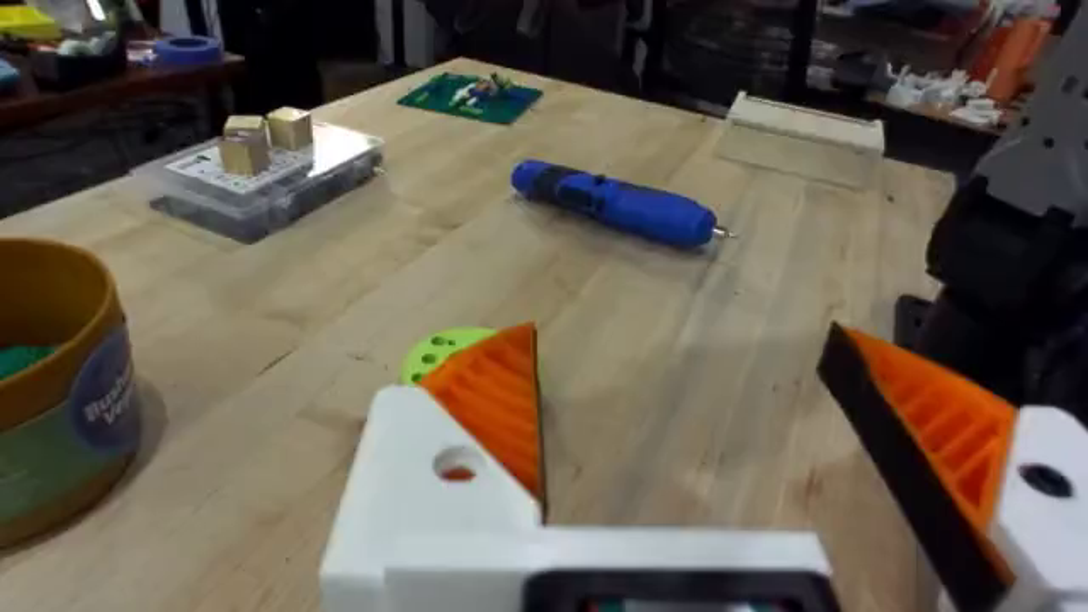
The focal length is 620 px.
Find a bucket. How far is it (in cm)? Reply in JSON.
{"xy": [51, 408], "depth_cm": 26.2}
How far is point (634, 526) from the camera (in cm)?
33.1
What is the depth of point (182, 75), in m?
1.237
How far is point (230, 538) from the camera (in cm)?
30.4
